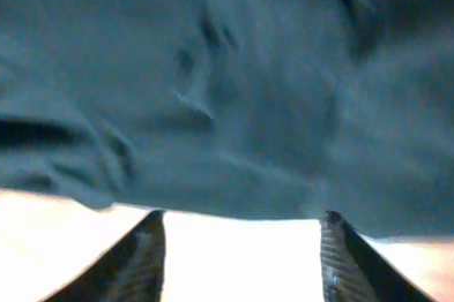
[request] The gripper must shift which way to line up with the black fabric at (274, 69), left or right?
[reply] right
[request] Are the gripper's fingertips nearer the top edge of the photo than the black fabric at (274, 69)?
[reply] no
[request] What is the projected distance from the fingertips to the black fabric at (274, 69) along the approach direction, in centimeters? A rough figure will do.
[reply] 12
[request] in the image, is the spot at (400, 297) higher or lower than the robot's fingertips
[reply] lower
